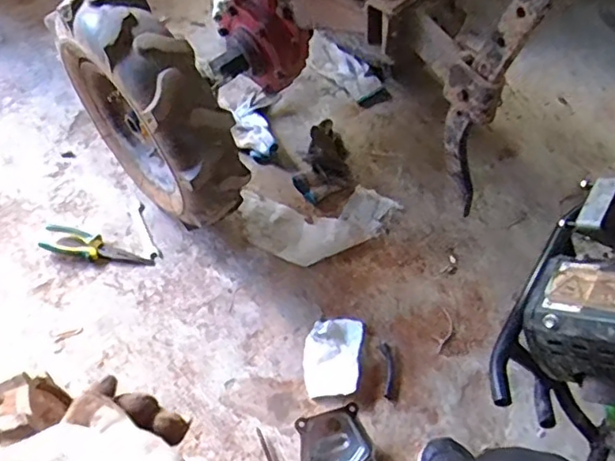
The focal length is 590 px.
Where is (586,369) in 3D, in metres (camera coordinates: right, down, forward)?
(0.265, 0.132, 0.559)

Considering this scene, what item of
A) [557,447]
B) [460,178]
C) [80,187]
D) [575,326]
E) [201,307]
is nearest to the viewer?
[575,326]

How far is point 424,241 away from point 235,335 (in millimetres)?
474

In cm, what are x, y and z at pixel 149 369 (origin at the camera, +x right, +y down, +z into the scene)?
(-27.8, 24.5, 103.9)

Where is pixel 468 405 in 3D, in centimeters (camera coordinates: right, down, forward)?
(28.6, 31.1, 104.6)

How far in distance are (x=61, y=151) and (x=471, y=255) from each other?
931mm

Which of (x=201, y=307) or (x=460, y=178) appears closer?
(x=460, y=178)

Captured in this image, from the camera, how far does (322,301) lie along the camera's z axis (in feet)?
3.786

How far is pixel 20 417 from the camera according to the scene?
64.0 centimetres

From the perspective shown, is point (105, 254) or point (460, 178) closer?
point (460, 178)

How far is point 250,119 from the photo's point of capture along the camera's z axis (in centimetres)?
138.2

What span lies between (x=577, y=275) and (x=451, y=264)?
0.668m

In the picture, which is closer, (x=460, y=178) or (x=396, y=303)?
(x=460, y=178)

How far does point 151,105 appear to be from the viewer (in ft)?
2.708

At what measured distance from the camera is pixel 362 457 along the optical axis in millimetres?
948

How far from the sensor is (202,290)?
1.151 metres

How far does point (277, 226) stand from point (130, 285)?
322 mm

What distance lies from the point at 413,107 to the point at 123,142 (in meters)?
0.721

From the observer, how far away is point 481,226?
1.335 m

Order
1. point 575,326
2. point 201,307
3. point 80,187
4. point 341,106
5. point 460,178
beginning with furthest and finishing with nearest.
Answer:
point 341,106
point 80,187
point 201,307
point 460,178
point 575,326

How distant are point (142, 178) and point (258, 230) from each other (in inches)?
10.14

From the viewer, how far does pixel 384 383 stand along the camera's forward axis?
3.478 feet

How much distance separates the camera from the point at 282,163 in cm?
133.2
